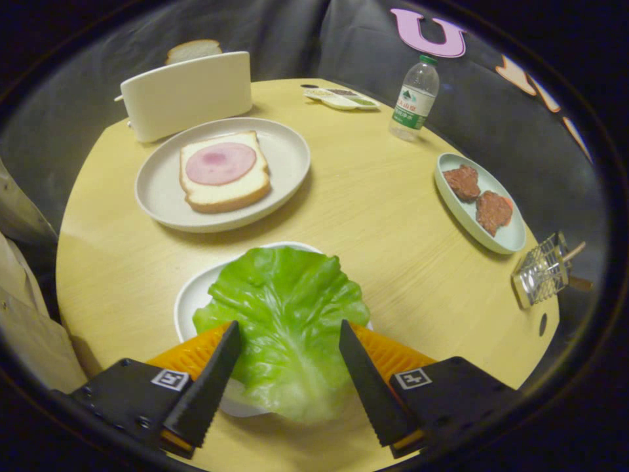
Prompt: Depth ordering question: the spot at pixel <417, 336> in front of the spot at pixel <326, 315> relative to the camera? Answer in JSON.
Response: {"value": false}

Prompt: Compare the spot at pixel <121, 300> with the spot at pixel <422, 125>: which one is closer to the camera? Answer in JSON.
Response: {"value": "spot at pixel <121, 300>"}

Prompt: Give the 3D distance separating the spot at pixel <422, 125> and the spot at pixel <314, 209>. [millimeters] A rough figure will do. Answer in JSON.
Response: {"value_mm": 295}

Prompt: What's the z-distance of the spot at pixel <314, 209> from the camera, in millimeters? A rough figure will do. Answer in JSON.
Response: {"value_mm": 229}

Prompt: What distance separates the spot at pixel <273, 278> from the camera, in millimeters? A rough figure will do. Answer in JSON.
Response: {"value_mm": 140}

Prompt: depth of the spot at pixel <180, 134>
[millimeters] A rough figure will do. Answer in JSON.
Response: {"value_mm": 225}

